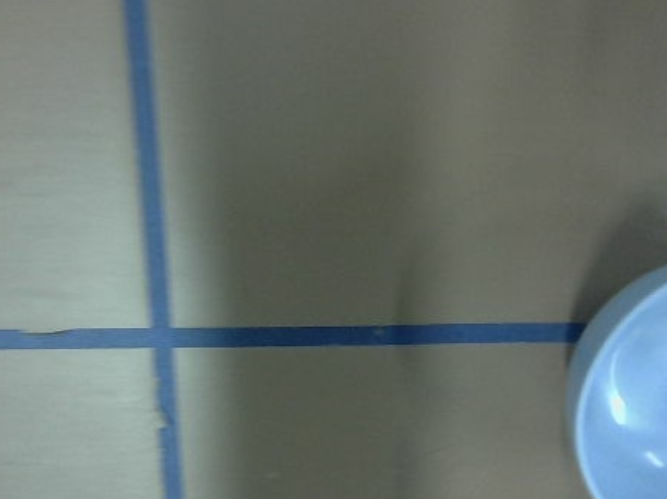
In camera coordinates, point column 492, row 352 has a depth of 33.5cm.
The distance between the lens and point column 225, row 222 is 31.2cm.
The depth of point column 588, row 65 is 30.7cm.
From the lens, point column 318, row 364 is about 33.0cm away.
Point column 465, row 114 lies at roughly 30.9cm from the camera.
